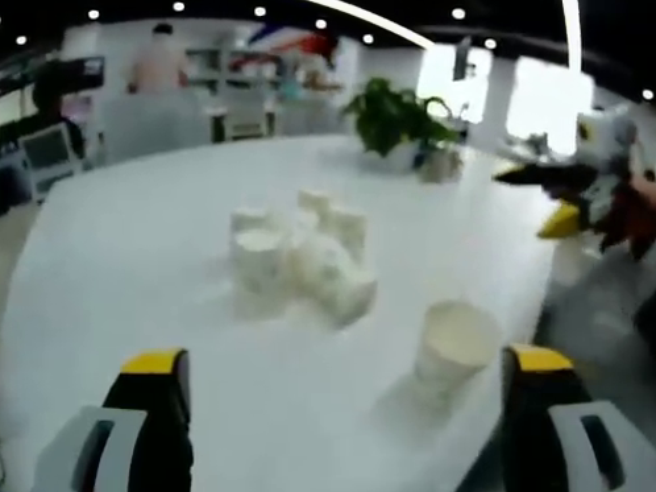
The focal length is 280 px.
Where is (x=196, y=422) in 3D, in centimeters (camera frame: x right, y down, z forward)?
(-11.0, 14.9, 18.3)

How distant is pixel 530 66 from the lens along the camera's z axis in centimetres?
324.4

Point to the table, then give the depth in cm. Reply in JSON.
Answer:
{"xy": [125, 251], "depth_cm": 37.1}

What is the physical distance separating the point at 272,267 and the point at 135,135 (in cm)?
98.7

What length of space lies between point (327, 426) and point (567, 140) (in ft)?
17.695

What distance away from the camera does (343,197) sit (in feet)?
2.078

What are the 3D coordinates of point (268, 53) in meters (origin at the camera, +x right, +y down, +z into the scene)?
(-1.175, -3.613, 4.326)

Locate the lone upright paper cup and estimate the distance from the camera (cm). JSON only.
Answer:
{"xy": [455, 343], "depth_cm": 18.1}

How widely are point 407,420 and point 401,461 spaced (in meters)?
0.041

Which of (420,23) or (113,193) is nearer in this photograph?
(113,193)

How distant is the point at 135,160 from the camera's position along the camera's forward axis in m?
0.851

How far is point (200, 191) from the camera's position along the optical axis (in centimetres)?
60.0

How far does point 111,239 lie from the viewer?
392mm

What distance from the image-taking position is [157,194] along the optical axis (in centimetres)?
57.1

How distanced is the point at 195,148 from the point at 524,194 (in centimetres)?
133.4

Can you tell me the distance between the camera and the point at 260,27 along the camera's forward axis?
3981 mm

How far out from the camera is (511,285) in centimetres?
38.3

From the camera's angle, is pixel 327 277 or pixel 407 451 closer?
pixel 407 451

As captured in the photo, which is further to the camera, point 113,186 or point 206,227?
point 113,186
